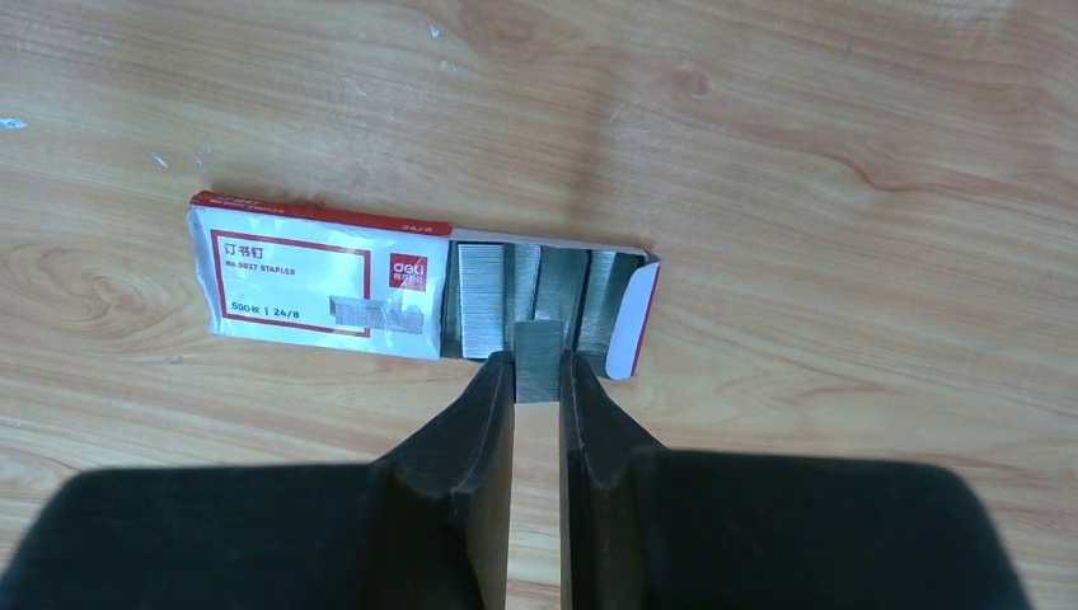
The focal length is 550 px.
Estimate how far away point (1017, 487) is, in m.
0.193
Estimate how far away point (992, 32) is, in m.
0.129
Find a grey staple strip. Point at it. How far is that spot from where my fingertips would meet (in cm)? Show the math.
Where the fingertips would meet: at (511, 368), depth ≈ 14.9 cm
Grey staple strip: at (481, 257), depth ≈ 14.7 cm
Forward = object depth − fingertip depth = 14.7 − 14.9 = -0.2 cm
Right of the fingertips ≈ -0.8 cm
Down from the fingertips ≈ -3.0 cm
Distance = √(forward² + right² + down²) = √((-0.2)² + (-0.8)² + (-3.0)²) = 3.1 cm
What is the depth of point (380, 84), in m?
0.136
